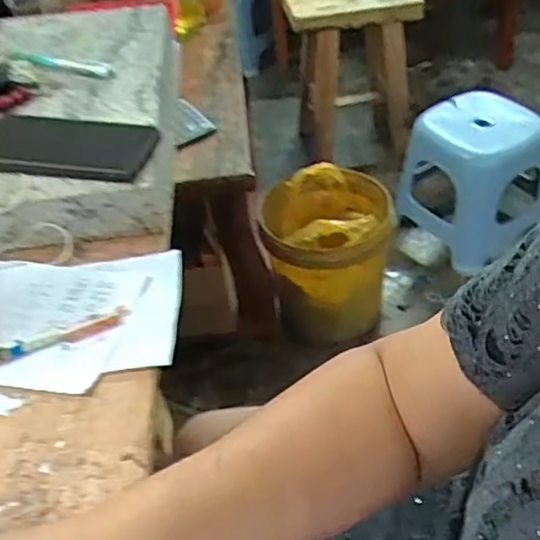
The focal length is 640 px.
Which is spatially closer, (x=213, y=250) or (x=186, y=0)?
(x=213, y=250)

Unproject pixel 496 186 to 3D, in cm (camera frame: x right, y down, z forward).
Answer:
(51.2, -18.8, 142.3)

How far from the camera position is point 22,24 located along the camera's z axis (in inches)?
33.35

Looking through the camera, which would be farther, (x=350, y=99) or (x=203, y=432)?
(x=350, y=99)

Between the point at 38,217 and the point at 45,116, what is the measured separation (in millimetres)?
138

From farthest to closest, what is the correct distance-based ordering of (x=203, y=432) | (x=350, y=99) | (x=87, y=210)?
(x=350, y=99) → (x=203, y=432) → (x=87, y=210)

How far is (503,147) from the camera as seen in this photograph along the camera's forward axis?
4.575ft

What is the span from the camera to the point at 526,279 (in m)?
0.285

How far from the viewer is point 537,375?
0.917ft

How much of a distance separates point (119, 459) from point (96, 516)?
203mm

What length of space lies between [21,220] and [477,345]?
43.6cm

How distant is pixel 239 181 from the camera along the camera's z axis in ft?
3.498

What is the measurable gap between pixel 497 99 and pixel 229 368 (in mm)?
912

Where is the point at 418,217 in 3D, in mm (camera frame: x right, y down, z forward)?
(389, -136, 1656)

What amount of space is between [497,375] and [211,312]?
1002 mm

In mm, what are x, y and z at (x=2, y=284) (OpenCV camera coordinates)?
(-230, 14, 577)

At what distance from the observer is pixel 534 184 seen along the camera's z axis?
1.532 meters

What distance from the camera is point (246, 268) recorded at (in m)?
1.248

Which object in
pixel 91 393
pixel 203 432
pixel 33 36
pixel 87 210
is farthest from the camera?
pixel 33 36

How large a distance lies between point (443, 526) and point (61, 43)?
0.679 m

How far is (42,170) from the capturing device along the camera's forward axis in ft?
1.964

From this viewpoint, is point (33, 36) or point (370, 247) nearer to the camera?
point (33, 36)

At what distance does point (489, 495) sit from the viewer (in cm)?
26.6
